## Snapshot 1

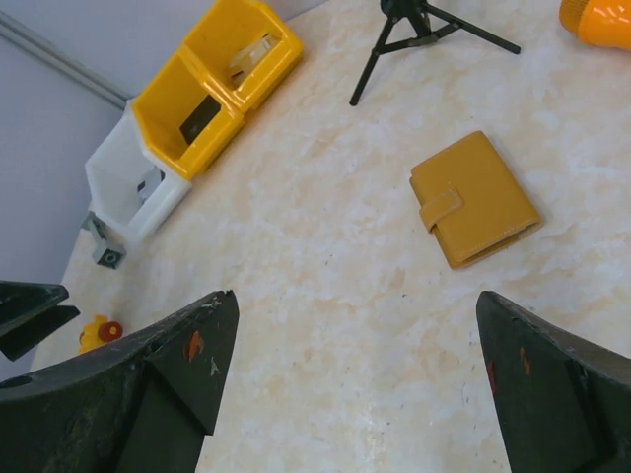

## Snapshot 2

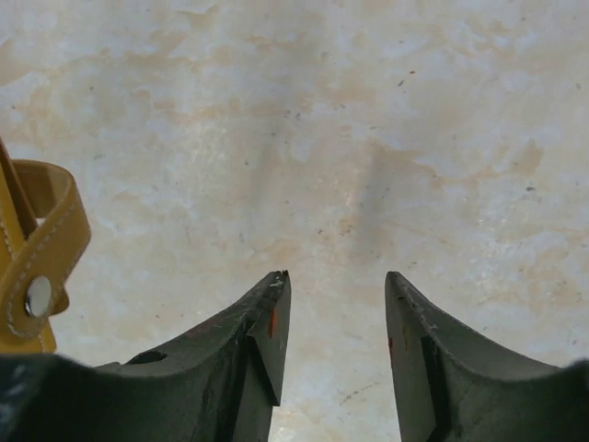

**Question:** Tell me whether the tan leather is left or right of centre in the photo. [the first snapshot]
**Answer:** right

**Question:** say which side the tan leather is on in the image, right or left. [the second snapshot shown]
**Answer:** left

